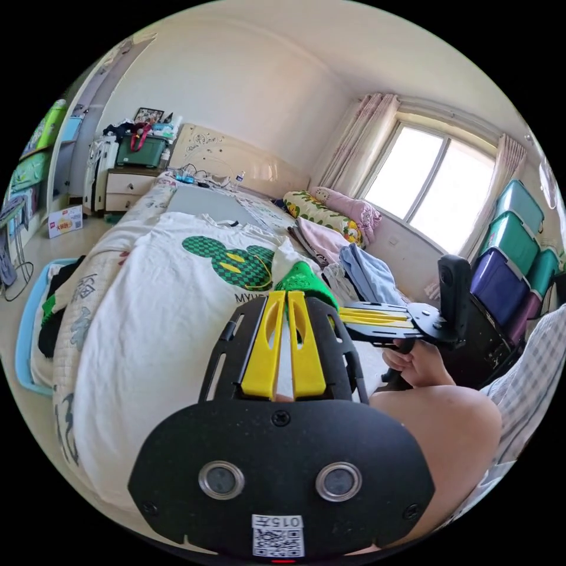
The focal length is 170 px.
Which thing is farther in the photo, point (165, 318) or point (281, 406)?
point (165, 318)

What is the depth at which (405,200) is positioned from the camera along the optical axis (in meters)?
1.555

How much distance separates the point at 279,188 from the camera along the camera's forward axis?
2213 millimetres

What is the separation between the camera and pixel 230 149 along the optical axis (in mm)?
1536

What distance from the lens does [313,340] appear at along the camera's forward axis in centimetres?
8.1

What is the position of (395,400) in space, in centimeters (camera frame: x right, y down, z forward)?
(17.3, 17.7, 18.9)

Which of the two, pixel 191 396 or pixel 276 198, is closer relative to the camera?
pixel 191 396

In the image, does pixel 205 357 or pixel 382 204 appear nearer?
pixel 205 357

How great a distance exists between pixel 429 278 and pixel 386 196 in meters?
1.218

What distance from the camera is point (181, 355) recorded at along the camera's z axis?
0.564ft

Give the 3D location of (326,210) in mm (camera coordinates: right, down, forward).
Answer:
(408, -776, 1524)

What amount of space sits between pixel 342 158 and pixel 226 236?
7.300 feet

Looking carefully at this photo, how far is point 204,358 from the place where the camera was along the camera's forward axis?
18.5cm

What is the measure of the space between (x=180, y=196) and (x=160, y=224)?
52.1 centimetres

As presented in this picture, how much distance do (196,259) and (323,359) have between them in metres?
0.367

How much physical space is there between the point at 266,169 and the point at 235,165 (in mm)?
443

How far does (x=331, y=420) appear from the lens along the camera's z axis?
0.044 m

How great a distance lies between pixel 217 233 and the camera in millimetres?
508

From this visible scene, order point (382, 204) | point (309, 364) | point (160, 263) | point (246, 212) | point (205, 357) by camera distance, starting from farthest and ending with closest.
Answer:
point (382, 204) → point (246, 212) → point (160, 263) → point (205, 357) → point (309, 364)

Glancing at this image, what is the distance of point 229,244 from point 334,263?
40.3 centimetres

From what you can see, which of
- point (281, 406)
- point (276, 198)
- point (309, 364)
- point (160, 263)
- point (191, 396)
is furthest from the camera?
point (276, 198)

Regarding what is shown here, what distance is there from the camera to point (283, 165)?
201.0 cm

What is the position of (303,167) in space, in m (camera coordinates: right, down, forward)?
(0.267, -1.858, 2.166)
